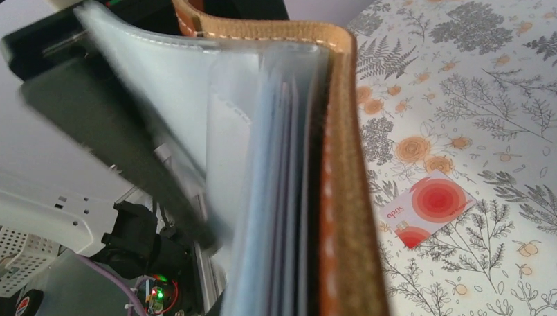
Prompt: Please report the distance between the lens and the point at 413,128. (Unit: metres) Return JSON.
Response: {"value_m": 0.399}

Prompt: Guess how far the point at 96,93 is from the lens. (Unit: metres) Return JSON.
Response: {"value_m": 0.095}

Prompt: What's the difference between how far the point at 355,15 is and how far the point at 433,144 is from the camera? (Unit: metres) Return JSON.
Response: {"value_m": 0.281}

